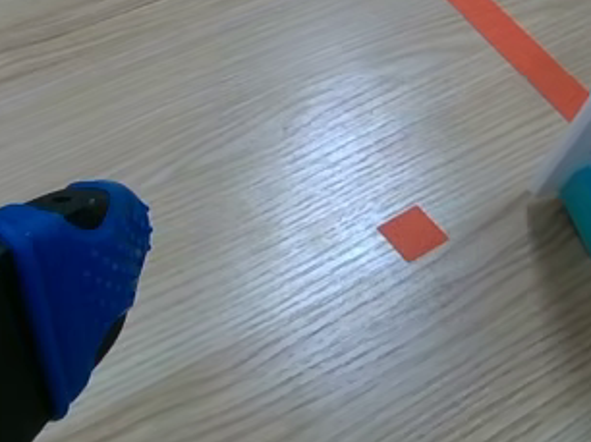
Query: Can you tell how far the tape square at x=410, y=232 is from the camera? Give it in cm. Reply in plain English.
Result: 28.3 cm or so.
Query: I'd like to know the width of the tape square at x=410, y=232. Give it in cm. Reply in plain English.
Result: Looks like 1.9 cm.
